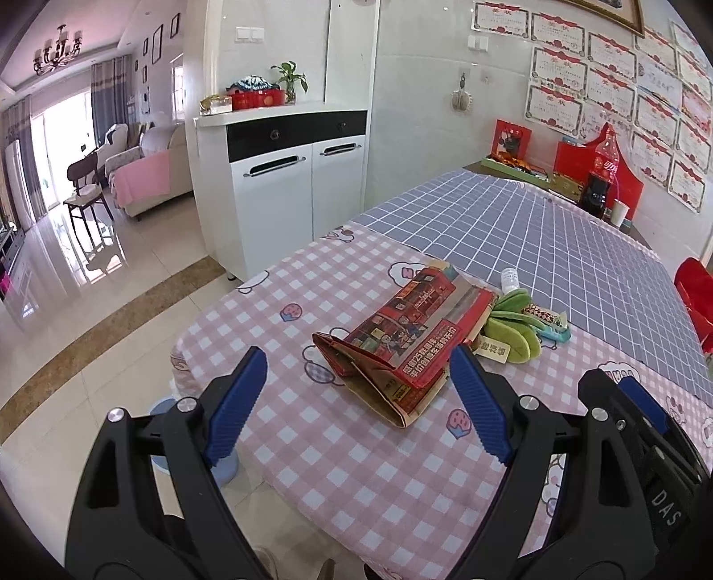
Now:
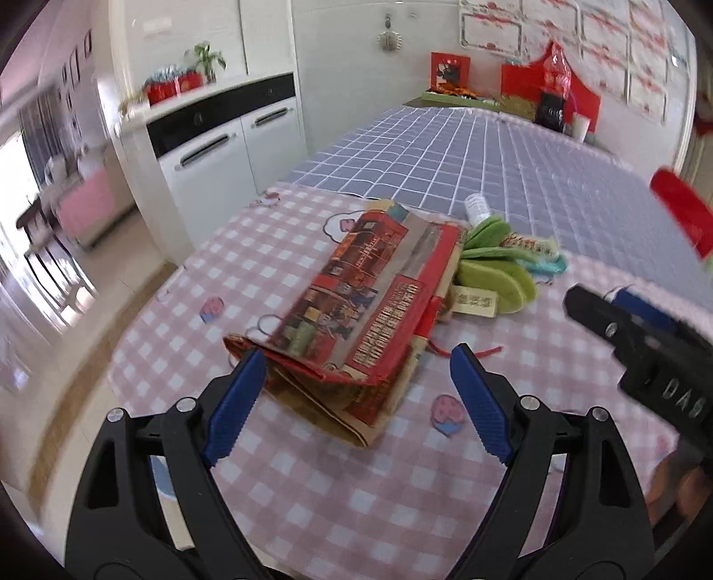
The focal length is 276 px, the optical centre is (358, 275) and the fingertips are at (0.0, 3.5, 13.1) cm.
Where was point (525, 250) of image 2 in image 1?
[539, 319]
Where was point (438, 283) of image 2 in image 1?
[470, 330]
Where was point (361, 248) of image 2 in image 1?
[420, 294]
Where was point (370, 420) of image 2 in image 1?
[408, 412]
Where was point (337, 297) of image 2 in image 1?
[397, 325]
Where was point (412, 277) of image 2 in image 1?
[453, 322]
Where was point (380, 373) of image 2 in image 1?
[420, 382]
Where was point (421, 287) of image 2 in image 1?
[458, 331]
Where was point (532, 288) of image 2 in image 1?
[537, 348]
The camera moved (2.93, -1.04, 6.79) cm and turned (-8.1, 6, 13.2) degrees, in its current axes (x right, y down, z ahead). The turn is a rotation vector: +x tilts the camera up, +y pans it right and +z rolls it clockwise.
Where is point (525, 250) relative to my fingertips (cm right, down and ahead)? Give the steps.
In image 1: (539, 319)
Lens distortion: too large to triangulate
Depth ≈ 22.6 cm
Right of the camera ≈ 15.8 cm
Down from the camera ≈ -2.4 cm
From the fingertips = (right, down, depth) - fingertips = (15.8, -2.4, 22.6) - (0.0, 3.5, 13.1) = (15.8, -5.9, 9.5) cm
Between the fingers? no
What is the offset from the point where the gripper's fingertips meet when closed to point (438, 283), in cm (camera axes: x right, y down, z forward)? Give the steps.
In image 1: (470, 330)
Lens distortion: too large to triangulate
Depth ≈ 17.9 cm
Right of the camera = (x - centre x) × depth / focal length = (438 - 358) × 17.9 / 276 = 5.2 cm
Down from the camera = (y - centre y) × depth / focal length = (283 - 275) × 17.9 / 276 = 0.5 cm
From the fingertips = (right, down, depth) - fingertips = (5.2, 0.5, 17.9) - (0.0, 3.5, 13.1) = (5.2, -3.0, 4.8) cm
Between the fingers? no
